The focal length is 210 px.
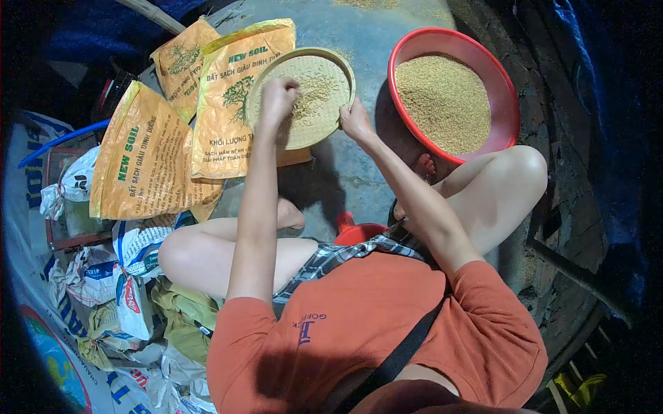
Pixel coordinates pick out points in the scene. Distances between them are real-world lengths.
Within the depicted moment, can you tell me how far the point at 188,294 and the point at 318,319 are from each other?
0.751 m

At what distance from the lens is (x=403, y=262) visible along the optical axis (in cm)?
33.4

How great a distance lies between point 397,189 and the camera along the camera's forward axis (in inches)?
13.74

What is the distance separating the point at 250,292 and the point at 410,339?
0.659 ft

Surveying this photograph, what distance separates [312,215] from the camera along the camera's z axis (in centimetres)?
67.5

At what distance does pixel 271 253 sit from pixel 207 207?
482 mm

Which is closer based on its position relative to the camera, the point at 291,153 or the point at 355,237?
the point at 355,237

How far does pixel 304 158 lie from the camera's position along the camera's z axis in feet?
2.102

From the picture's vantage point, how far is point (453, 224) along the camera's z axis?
0.929ft

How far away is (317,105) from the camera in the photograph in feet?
1.407

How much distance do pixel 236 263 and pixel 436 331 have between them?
0.285 meters

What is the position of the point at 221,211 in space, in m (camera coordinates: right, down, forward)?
(-0.400, 0.019, 0.711)

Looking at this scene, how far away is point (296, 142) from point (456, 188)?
344mm

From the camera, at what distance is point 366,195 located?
650 millimetres

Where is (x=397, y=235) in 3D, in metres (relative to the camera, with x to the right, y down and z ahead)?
(0.139, 0.059, 0.414)

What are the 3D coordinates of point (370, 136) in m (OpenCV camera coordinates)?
(0.072, -0.122, 0.352)

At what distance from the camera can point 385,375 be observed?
14.1 cm

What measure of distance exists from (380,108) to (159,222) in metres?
0.842

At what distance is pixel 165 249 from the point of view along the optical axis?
0.272 meters
